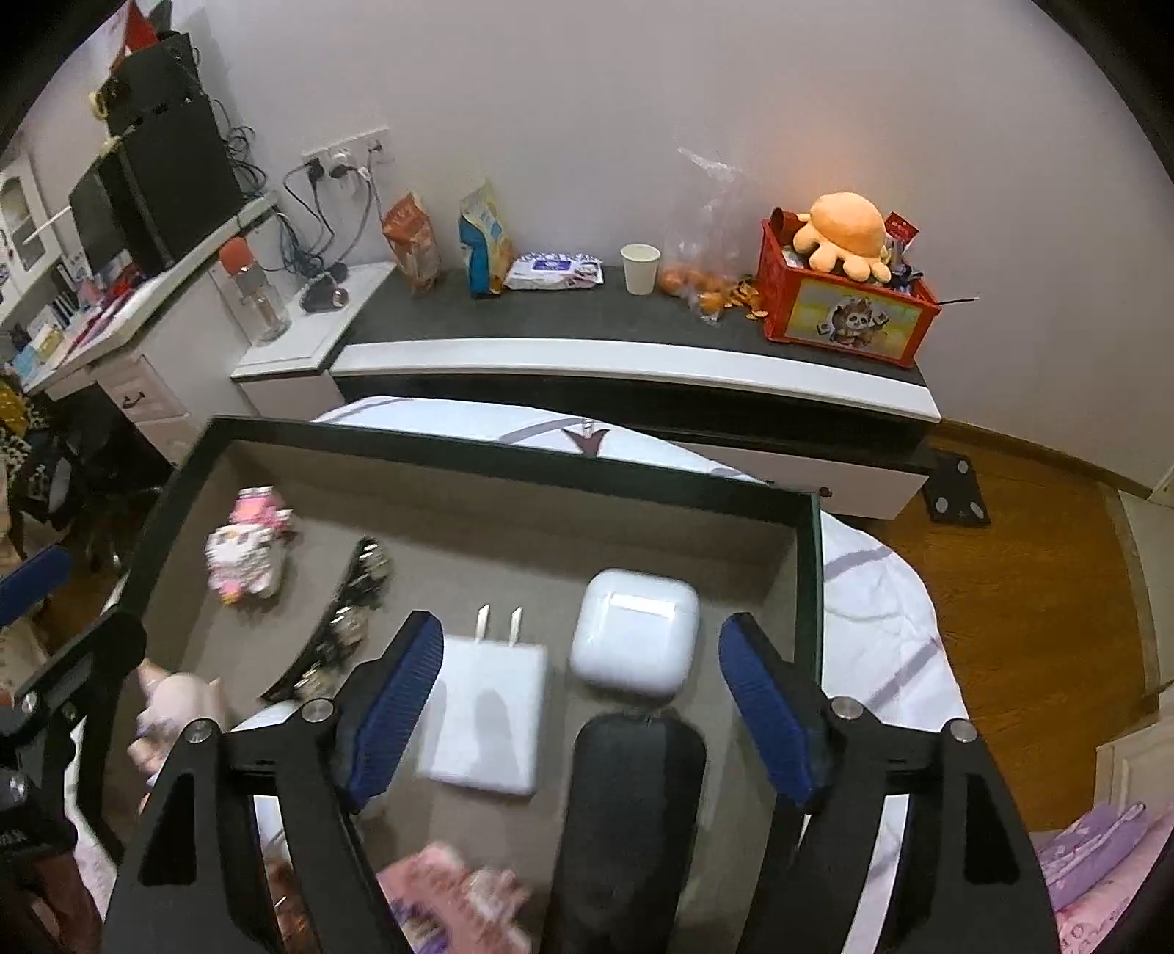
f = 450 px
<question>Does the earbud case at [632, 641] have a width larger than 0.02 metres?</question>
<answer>yes</answer>
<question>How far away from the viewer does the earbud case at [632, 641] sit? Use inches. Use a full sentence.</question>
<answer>The z-distance from the camera to the earbud case at [632, 641] is 6 inches.</answer>
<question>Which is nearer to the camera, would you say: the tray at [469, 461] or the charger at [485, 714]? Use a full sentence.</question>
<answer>Between the tray at [469, 461] and the charger at [485, 714], the one that comes first in depth is the charger.</answer>
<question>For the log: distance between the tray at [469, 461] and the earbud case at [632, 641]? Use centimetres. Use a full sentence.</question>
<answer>The actual distance between the tray at [469, 461] and the earbud case at [632, 641] is close to 9 centimetres.</answer>
